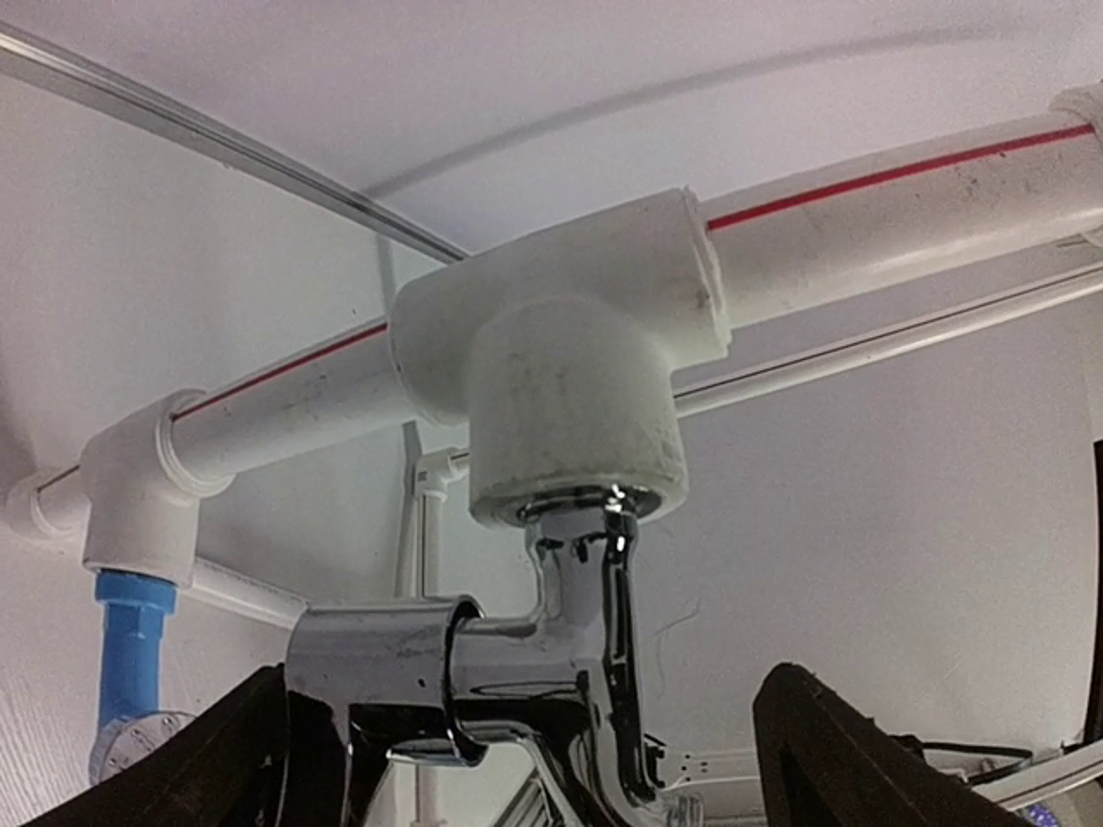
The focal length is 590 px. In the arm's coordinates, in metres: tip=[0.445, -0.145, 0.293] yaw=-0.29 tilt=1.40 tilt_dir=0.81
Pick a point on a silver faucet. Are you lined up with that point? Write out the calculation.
Silver faucet: at (586, 603)
Spot straight below the gripper: (538, 699)
Error right in the picture ~ -0.011 m, ignoring height (the point only appears right of the landing spot because of the viewpoint)
Error up in the picture ~ 0.015 m
Picture right, in the arm's axes = (cos(yaw), sin(yaw)) = (cos(-0.29), sin(-0.29)) = (0.958, -0.286)
Picture up, in the arm's axes = (-sin(yaw), cos(yaw)) = (0.286, 0.958)
Move = error right * picture right + error up * picture up = -0.011 * (0.958, -0.286) + 0.015 * (0.286, 0.958) = (-0.006, 0.018) m
Goal = tip + move = (0.445, -0.145) + (-0.006, 0.018) = (0.439, -0.127) m
Length of the move = sqrt((-0.006)**2 + 0.018**2) = 0.019 m
Lined up (within 0.02 m)? 0.019 < 0.02, so yes
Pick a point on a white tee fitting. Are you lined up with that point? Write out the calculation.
White tee fitting: at (569, 397)
Spot straight below the gripper: (538, 699)
Error right in the picture ~ -0.026 m, ignoring height (the point only appears right of the landing spot because of the viewpoint)
Error up in the picture ~ 0.044 m
Picture right, in the arm's axes = (cos(yaw), sin(yaw)) = (cos(-0.29), sin(-0.29)) = (0.958, -0.286)
Picture up, in the arm's axes = (-sin(yaw), cos(yaw)) = (0.286, 0.958)
Move = error right * picture right + error up * picture up = -0.026 * (0.958, -0.286) + 0.044 * (0.286, 0.958) = (-0.012, 0.050) m
Goal = tip + move = (0.445, -0.145) + (-0.012, 0.050) = (0.433, -0.095) m
Length of the move = sqrt((-0.012)**2 + 0.050**2) = 0.051 m
Lined up (within 0.02 m)? 0.051 >= 0.02, so no
